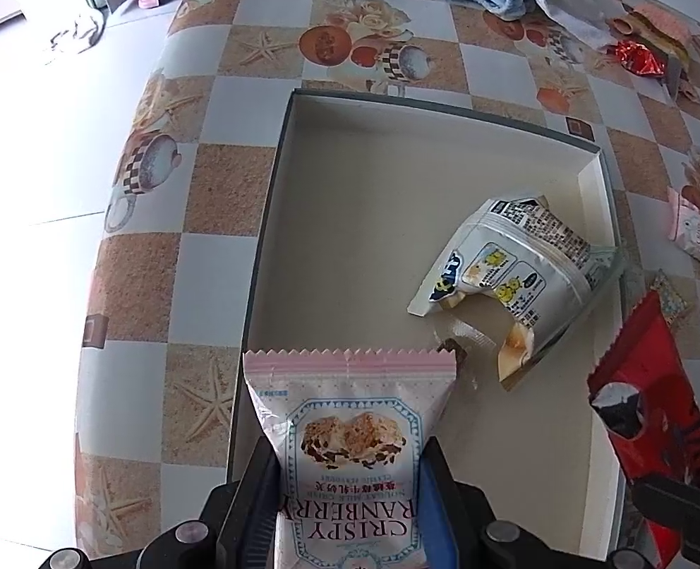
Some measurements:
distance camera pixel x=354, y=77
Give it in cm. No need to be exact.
30cm
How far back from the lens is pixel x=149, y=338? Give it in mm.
221mm
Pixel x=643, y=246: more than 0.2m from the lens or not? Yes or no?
yes
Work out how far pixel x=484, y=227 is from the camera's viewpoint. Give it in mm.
209mm
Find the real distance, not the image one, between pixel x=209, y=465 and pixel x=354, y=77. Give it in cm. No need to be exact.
28cm
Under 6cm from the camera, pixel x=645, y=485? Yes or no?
no
